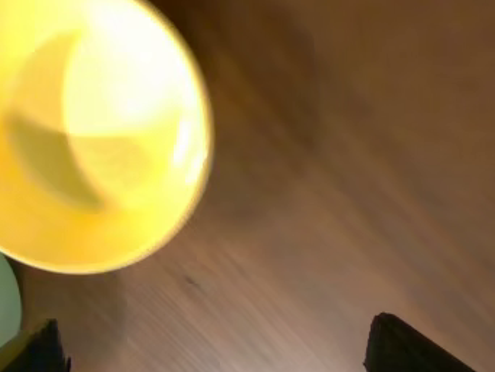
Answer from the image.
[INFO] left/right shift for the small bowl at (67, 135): 8 centimeters to the left
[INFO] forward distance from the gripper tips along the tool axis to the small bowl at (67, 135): 15 centimeters
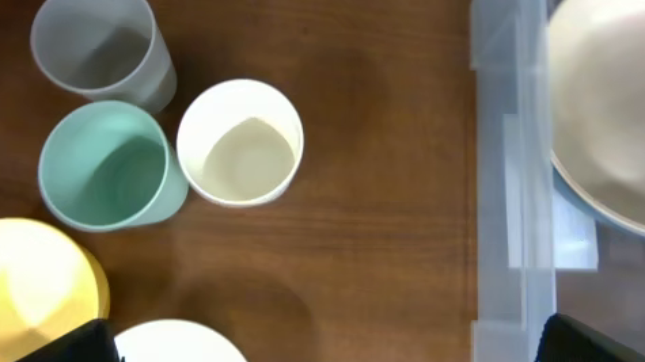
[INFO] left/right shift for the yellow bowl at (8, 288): 24 centimeters to the left
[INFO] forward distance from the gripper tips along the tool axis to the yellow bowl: 18 centimeters
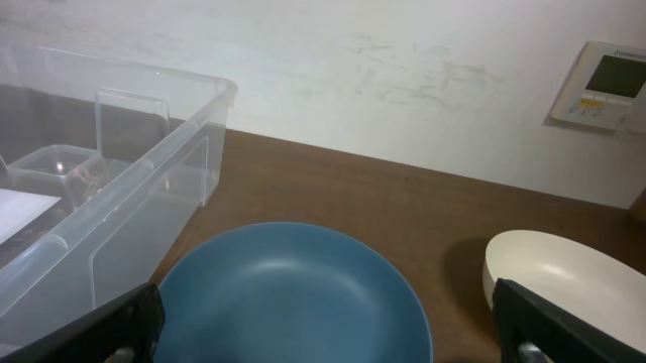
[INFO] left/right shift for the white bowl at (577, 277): 30 centimeters to the right
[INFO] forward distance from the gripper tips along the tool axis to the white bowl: 23 centimeters
